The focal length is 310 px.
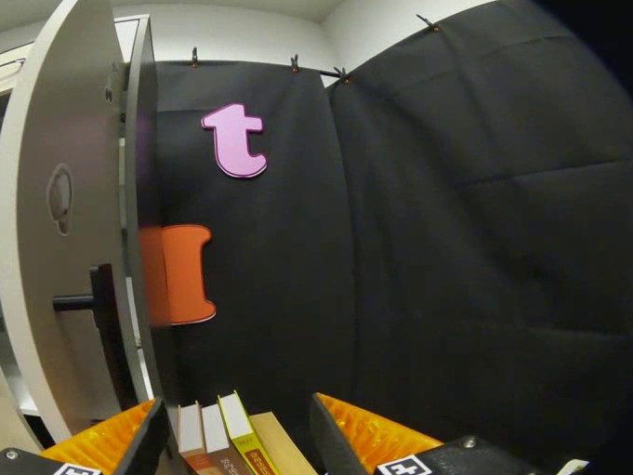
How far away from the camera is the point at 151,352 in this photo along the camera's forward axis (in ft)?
0.403

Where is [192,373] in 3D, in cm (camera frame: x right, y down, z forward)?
(-14.2, 18.8, 30.3)

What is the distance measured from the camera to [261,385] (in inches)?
13.99

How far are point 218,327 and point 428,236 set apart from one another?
285 mm

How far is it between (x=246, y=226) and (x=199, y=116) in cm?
17.5

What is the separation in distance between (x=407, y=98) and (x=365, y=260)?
0.268 meters

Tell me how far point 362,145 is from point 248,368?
39.1 cm

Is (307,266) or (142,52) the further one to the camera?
(307,266)

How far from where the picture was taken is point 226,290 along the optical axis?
0.336m

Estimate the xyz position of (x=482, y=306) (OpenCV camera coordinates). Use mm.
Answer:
(191, 77, 287)

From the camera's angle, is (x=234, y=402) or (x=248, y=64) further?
(x=248, y=64)

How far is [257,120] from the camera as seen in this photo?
1.230 ft

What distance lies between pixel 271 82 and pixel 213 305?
0.375m

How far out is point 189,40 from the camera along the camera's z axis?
339mm

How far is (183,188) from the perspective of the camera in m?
0.318

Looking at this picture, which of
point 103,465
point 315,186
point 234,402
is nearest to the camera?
point 103,465

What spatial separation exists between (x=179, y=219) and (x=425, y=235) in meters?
0.295

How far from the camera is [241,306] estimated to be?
1.134ft

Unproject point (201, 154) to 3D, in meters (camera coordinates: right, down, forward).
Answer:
(-0.134, -0.118, 0.331)

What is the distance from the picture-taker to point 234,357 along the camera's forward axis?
0.336 m

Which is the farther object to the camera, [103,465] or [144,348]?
[144,348]

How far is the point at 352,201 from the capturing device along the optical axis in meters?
0.446

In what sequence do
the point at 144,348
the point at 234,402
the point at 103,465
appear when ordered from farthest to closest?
1. the point at 234,402
2. the point at 144,348
3. the point at 103,465
